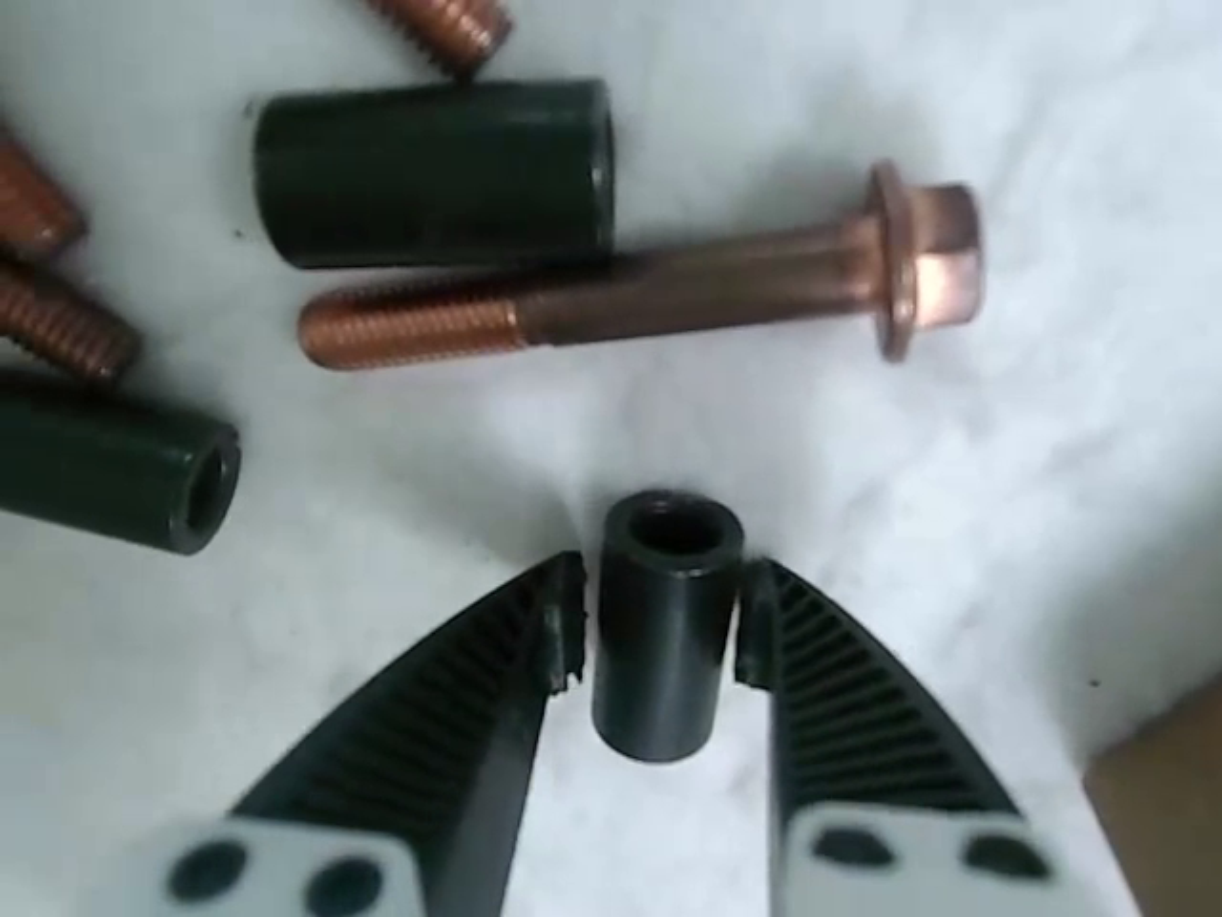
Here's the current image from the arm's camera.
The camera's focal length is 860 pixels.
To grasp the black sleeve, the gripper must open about 1.7 centimeters.
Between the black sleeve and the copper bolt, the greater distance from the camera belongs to the black sleeve.
